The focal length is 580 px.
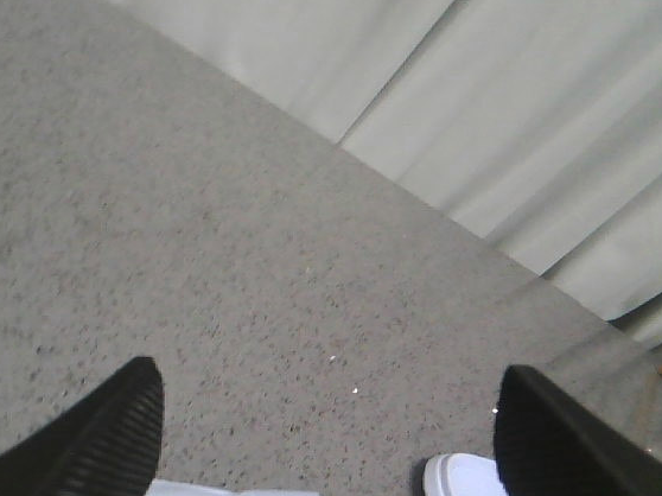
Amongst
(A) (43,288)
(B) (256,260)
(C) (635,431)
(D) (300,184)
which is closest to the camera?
(A) (43,288)

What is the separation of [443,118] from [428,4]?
133 mm

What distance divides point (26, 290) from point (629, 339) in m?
0.92

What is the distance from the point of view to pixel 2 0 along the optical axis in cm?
42.1

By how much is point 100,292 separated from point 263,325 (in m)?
0.11

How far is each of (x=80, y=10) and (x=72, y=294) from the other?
28.6 cm

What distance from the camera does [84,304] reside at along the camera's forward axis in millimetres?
310

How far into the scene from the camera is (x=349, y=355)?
43.4 centimetres

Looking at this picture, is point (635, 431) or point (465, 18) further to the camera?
point (635, 431)

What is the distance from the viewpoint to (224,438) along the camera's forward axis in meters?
0.32

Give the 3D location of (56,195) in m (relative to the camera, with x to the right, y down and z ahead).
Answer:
(-0.159, -0.031, 0.342)

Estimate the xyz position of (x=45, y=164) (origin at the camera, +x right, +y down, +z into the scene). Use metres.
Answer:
(-0.170, -0.050, 0.352)

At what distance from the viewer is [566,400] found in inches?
3.91

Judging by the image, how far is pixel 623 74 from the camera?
0.65 metres

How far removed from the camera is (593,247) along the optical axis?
849 mm

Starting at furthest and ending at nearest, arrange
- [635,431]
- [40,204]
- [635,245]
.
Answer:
[635,245]
[635,431]
[40,204]

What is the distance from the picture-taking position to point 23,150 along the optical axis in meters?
0.35

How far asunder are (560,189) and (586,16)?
0.23 metres

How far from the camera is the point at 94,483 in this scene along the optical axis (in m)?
0.08

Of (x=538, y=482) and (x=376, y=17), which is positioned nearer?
(x=538, y=482)

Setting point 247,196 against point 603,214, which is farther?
point 603,214

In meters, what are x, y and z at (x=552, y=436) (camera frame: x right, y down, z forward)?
(0.035, 0.030, 0.093)

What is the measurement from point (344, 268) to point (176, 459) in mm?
248
